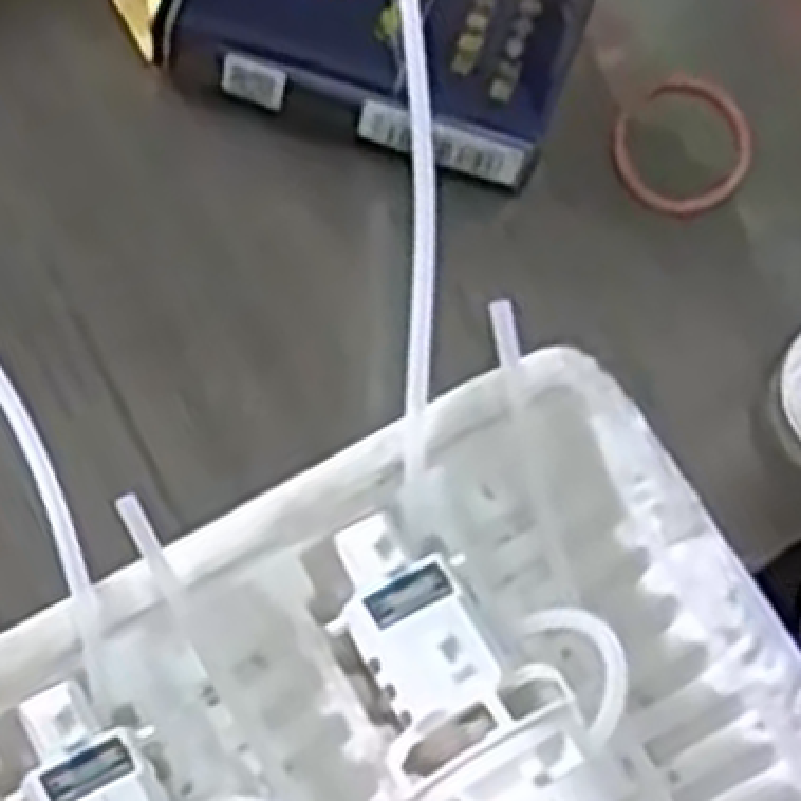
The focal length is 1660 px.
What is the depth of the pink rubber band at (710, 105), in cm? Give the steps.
Opposite edges: (682, 75), (682, 220)
Actual span ≈ 3.2 cm
Apparent span = 220 - 75 = 145 px
Depth = focal length · actual span / apparent span = 1660 · 3.2 / 145 = 36.6 cm
